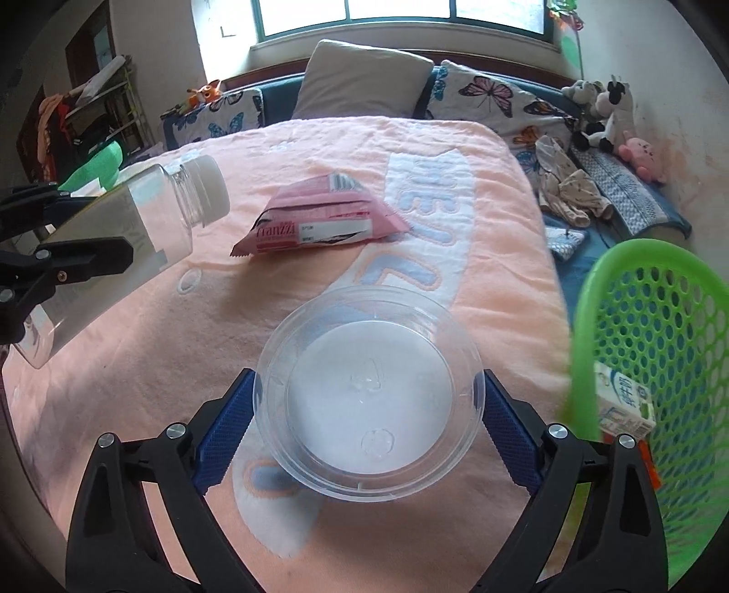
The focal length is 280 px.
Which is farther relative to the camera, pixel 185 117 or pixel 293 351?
pixel 185 117

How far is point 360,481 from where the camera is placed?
9.5cm

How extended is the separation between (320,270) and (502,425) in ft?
0.495

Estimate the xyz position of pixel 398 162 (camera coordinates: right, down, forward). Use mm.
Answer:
(37, -152, 298)

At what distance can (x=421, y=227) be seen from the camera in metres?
0.218

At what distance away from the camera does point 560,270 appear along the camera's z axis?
55.6cm

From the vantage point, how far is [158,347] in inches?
6.31

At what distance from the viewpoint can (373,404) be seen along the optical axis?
11.5 cm

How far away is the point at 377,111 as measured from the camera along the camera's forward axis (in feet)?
2.953

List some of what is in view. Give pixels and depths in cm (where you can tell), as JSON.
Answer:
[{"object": "clear round plastic lid", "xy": [367, 405]}, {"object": "small carton", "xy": [625, 403]}, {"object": "pink snack wrapper", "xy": [319, 220], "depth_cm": 19.7}, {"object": "green mesh basket", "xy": [660, 365]}]

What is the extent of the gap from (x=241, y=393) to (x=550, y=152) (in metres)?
1.081

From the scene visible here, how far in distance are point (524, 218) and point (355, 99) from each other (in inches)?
37.93

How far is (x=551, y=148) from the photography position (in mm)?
734

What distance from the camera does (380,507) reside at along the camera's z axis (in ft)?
0.327

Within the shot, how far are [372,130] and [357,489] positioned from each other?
16.80 inches

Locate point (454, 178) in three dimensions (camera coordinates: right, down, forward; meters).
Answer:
(0.093, -0.122, 0.268)

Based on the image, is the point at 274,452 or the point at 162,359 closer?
the point at 274,452

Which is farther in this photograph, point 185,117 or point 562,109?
point 185,117
